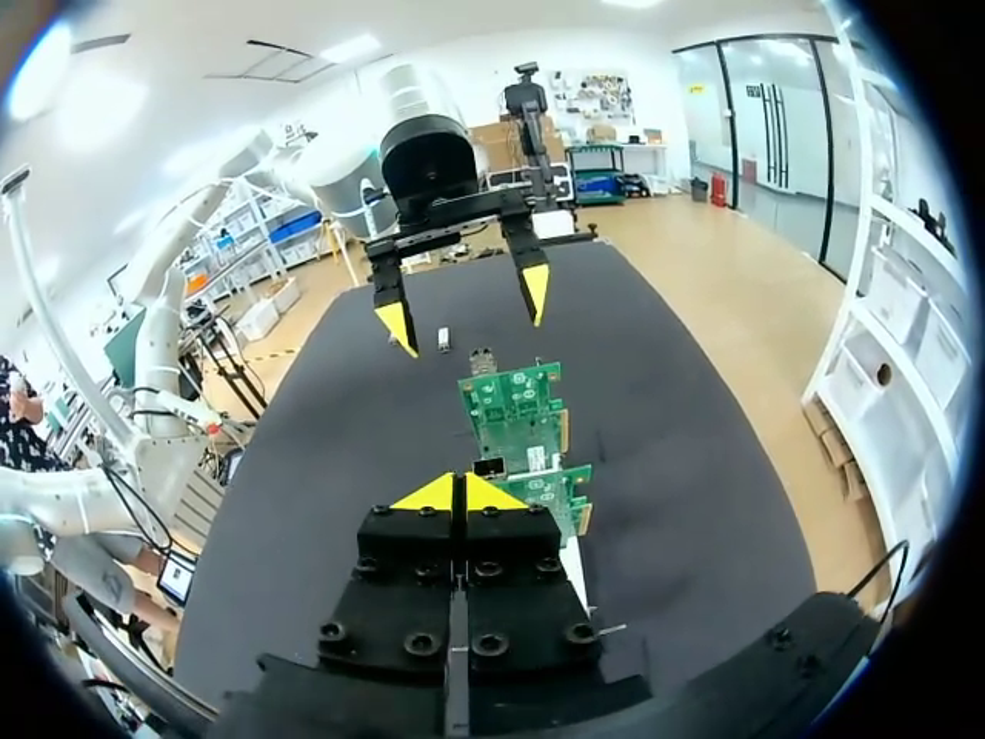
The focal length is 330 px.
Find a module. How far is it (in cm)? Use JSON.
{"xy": [514, 414], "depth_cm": 22.2}
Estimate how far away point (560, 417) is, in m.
0.225
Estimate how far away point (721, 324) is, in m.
1.384
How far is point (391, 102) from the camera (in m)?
0.254
